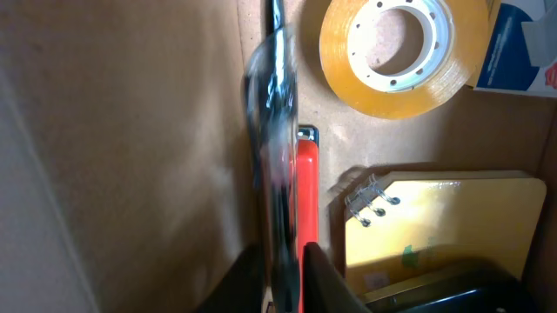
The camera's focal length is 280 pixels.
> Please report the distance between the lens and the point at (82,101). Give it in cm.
From the lens, the point at (82,101) is about 4.9 cm away.
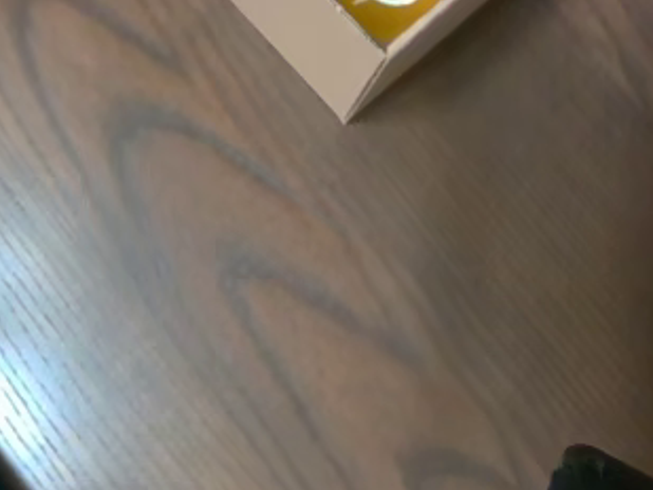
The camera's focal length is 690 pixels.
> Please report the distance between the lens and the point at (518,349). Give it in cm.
From the lens, the point at (518,349) is about 37.6 cm away.
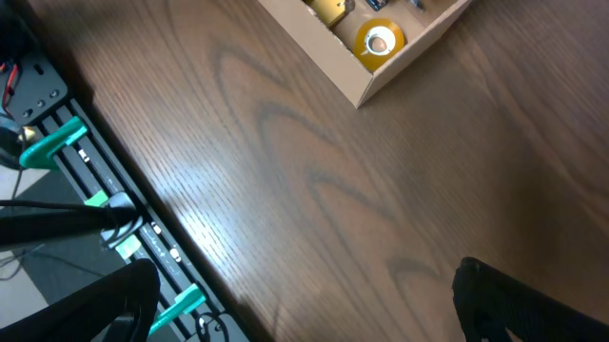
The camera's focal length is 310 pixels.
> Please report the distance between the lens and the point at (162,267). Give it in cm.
From the lens, the point at (162,267) is about 33.7 cm away.
